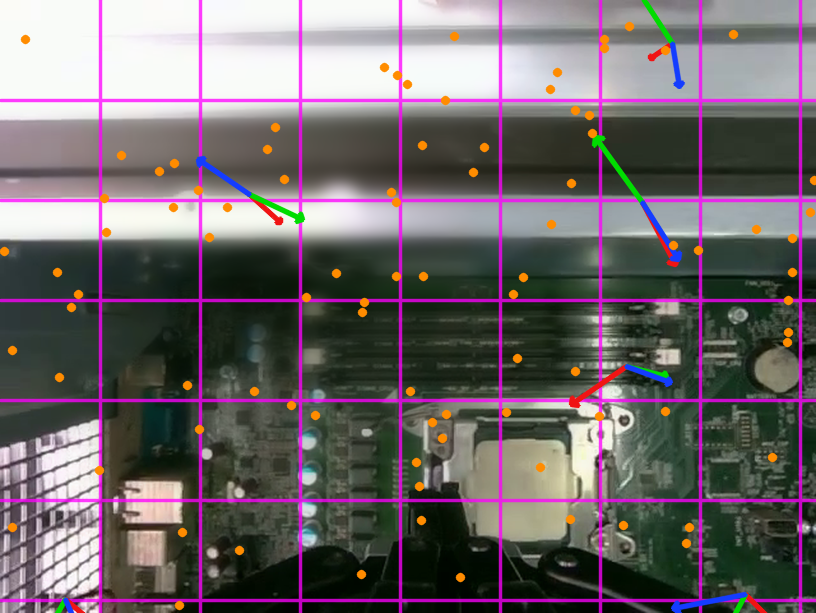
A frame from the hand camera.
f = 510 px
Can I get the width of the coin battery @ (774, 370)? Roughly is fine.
2 centimetres.

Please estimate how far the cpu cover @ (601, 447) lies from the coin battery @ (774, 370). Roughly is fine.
8 centimetres.

